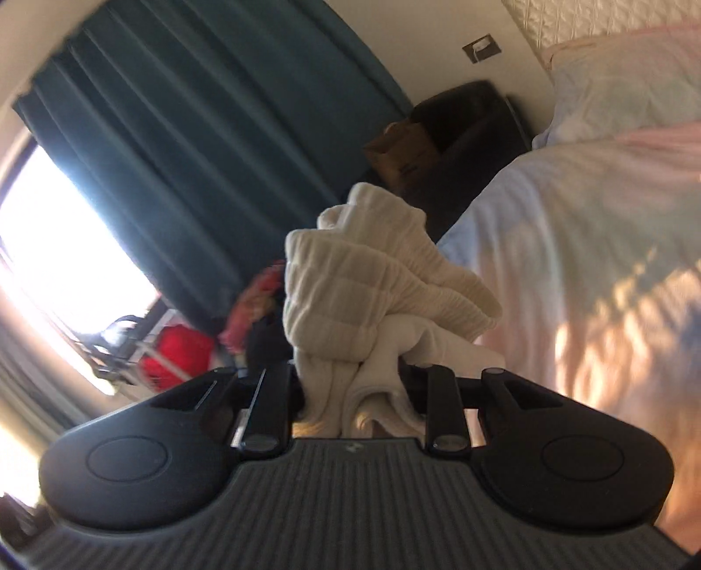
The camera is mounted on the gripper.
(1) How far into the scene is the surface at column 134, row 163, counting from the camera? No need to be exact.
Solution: 115 cm from the camera.
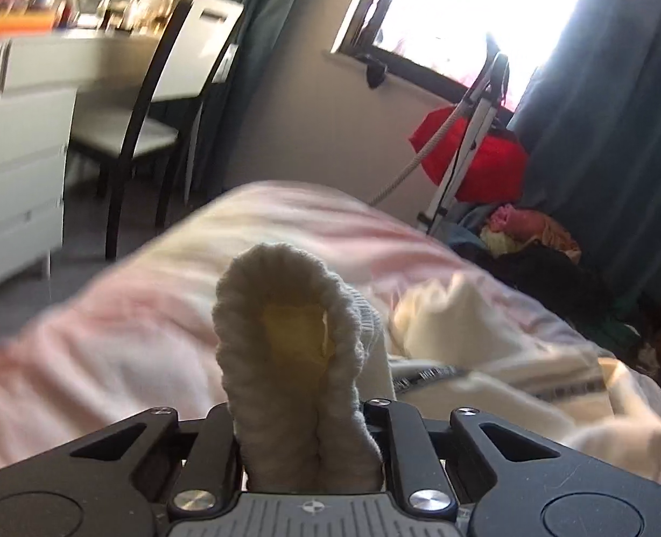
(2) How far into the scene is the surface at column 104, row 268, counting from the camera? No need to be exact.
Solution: 123 cm from the camera.
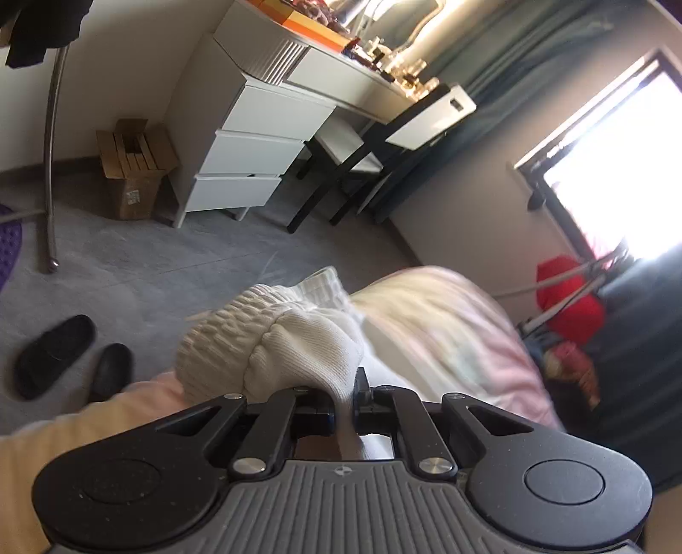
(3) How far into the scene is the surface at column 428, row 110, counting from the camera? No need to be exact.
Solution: 98 cm from the camera.
